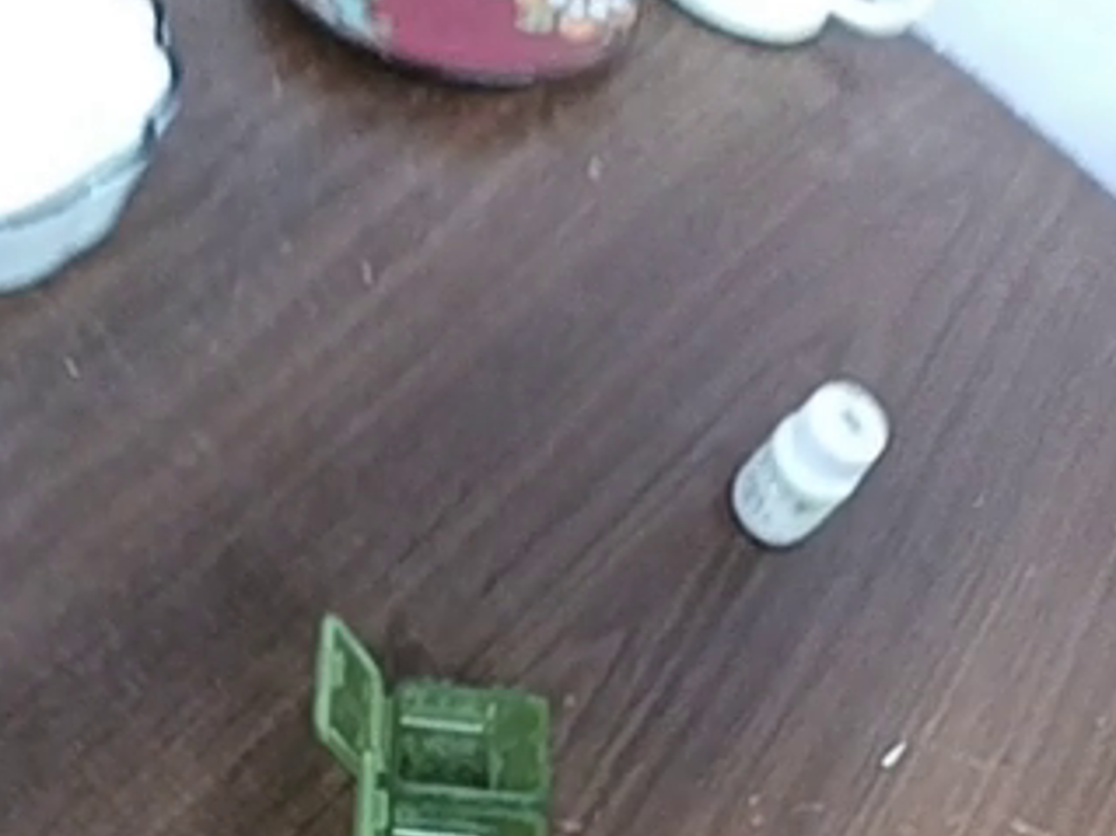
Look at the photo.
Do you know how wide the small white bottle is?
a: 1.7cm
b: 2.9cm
b

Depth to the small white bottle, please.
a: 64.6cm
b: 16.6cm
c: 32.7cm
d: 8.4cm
c

